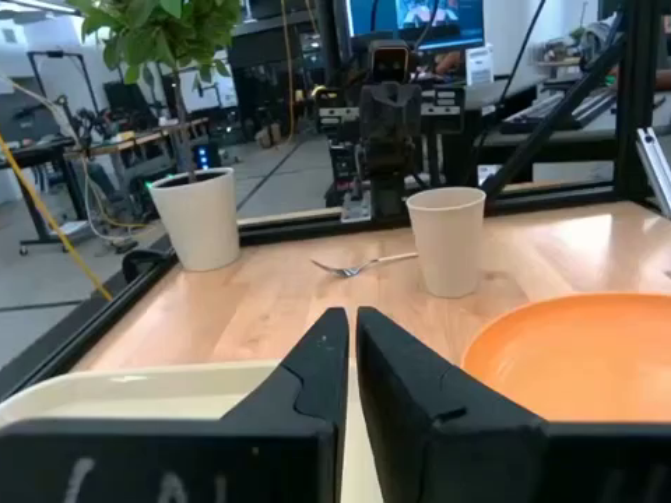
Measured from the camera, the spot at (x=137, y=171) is 498.6 centimetres away.
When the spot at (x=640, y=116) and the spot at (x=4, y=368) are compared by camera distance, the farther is the spot at (x=4, y=368).
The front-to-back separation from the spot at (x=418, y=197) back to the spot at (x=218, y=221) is 15.8 centimetres.
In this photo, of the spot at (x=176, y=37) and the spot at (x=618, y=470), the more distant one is the spot at (x=176, y=37).
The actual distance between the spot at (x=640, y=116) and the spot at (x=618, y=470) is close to 80.9 centimetres.
